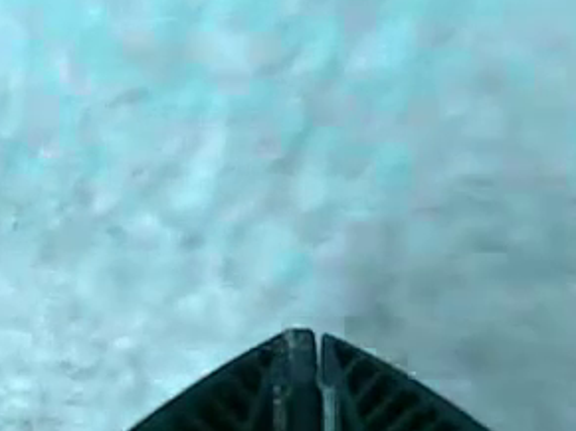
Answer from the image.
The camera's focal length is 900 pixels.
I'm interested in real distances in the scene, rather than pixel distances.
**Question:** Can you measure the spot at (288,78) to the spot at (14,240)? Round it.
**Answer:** 5 cm

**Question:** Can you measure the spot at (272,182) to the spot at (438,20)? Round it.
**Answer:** 3 cm

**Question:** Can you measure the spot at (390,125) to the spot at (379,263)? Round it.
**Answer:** 2 cm

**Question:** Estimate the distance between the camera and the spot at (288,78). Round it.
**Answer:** 13 cm

